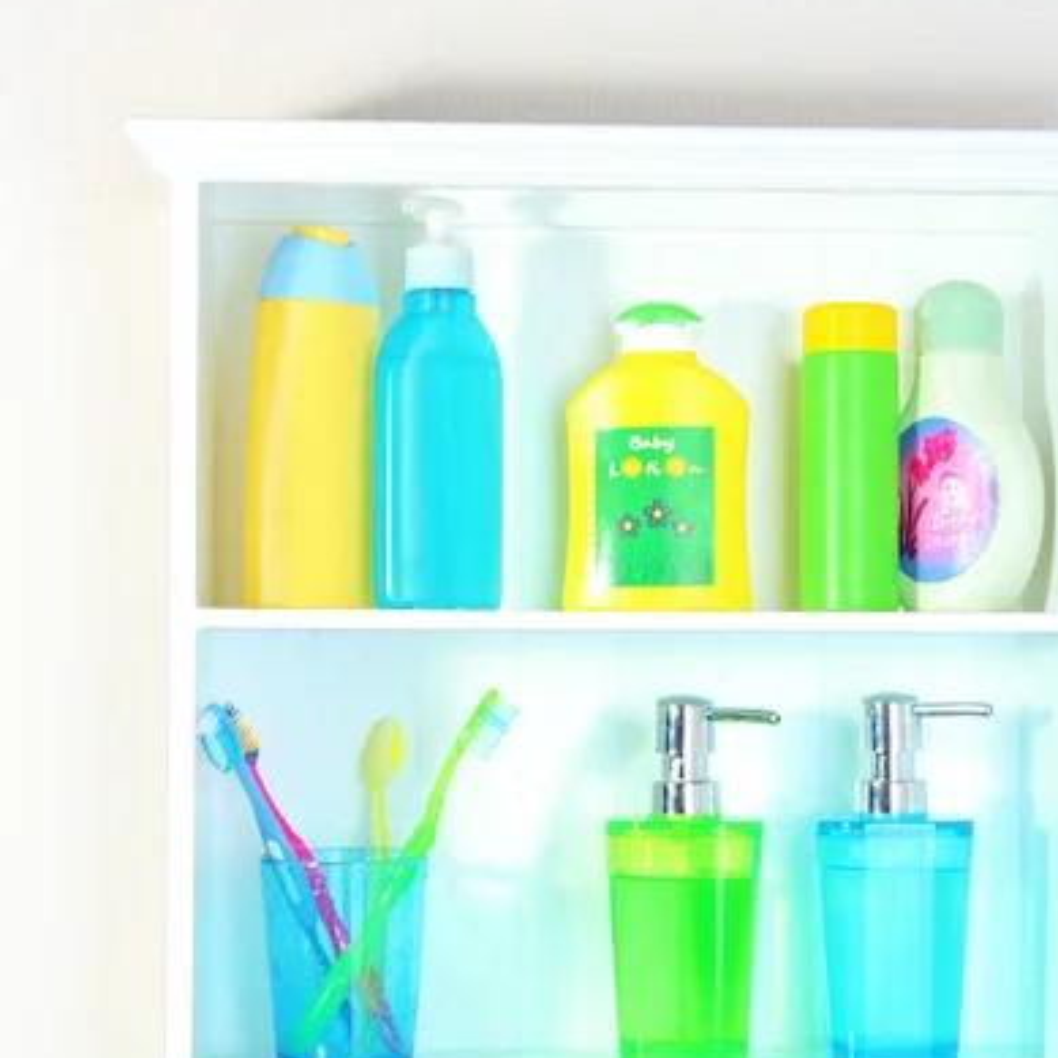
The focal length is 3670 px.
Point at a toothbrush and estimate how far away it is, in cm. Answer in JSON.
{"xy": [403, 874], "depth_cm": 166.8}
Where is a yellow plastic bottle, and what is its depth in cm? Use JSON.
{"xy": [311, 428], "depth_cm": 167.4}
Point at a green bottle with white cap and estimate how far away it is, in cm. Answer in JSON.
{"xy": [966, 463], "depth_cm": 168.4}
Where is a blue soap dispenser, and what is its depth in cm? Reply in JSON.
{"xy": [436, 436], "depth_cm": 166.8}
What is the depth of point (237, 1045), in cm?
172.4
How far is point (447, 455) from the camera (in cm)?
167.0
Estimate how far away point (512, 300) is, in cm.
173.9
